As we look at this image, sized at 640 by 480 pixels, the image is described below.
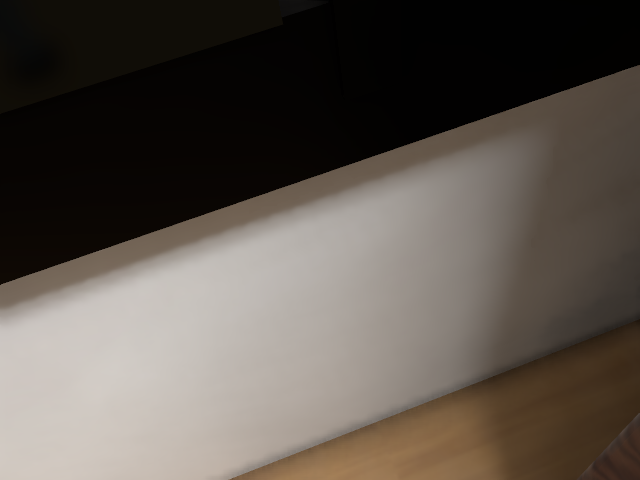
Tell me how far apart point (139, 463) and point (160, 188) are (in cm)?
46.5

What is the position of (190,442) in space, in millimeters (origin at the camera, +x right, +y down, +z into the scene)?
(-136, 212, 605)

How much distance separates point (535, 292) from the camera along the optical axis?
605mm

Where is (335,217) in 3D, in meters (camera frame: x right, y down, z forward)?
(0.011, -0.015, 0.398)

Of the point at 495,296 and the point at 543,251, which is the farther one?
the point at 495,296

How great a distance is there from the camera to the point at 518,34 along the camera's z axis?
0.23 meters

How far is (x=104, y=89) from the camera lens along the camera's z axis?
0.631ft

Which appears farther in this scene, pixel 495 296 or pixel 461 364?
pixel 461 364

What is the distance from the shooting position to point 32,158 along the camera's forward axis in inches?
8.01

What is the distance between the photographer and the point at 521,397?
746mm

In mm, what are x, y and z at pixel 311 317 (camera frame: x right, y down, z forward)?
(-7, 66, 491)

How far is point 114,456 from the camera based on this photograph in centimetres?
57.0

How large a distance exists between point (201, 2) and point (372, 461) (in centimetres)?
65.7

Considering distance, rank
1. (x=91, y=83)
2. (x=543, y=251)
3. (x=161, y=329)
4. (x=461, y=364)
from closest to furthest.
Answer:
1. (x=91, y=83)
2. (x=161, y=329)
3. (x=543, y=251)
4. (x=461, y=364)

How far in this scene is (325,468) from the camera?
2.380ft

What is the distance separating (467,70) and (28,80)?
165 millimetres

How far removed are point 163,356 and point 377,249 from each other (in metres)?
0.19

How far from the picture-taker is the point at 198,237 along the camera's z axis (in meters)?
0.37

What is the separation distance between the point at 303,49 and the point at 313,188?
0.17m

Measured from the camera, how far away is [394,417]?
29.59 inches

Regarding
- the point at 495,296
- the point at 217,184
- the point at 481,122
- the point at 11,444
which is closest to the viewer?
the point at 217,184

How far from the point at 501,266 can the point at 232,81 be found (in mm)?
393
